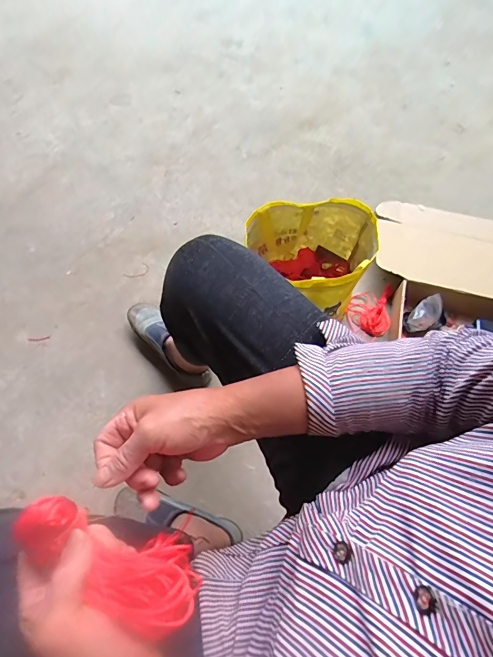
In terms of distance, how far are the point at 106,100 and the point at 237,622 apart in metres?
1.420

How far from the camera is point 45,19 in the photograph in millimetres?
1372

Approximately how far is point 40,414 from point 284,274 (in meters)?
0.622

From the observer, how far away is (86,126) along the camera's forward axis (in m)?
1.182

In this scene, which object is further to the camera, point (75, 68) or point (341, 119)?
point (75, 68)

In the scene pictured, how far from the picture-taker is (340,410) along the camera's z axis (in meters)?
0.355

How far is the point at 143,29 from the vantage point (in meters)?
1.372

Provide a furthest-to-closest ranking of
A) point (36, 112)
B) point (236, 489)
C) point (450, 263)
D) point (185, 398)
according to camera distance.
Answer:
point (36, 112) > point (450, 263) > point (236, 489) > point (185, 398)

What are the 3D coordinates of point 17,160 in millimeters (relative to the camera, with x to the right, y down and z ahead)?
(-639, -468, 1095)

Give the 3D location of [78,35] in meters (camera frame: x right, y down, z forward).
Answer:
(-0.584, -1.022, 1.366)

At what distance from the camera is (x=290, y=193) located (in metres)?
1.118

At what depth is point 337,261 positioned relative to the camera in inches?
36.53

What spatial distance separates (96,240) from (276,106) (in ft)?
2.482

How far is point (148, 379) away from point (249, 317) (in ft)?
1.711

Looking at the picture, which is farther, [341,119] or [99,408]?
[341,119]

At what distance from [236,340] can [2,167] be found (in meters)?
1.047

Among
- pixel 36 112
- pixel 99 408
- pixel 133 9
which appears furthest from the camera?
pixel 133 9

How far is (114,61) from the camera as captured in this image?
4.126ft

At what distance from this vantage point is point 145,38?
1.382 m

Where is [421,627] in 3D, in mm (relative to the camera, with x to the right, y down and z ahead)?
(103, 177, 232)

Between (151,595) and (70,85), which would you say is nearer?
(151,595)

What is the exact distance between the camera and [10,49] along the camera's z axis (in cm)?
128.7

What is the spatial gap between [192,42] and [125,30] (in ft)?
0.825
